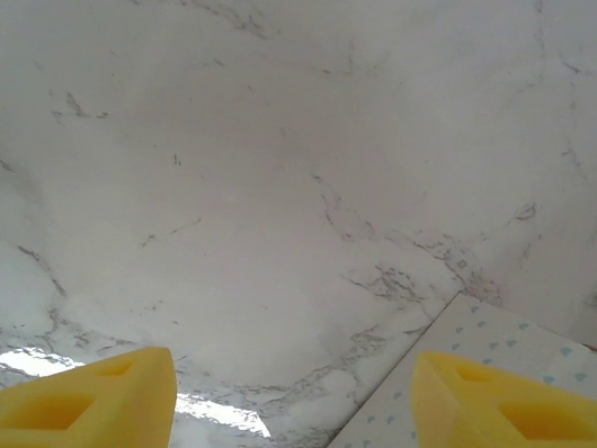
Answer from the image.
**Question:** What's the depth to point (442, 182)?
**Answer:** It's 0.190 m away.

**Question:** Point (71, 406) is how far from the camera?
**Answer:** 0.070 m, roughly.

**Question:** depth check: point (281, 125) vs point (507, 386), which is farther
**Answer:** Point (281, 125) is further away.

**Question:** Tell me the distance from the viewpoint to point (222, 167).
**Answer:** Maybe 0.150 m.

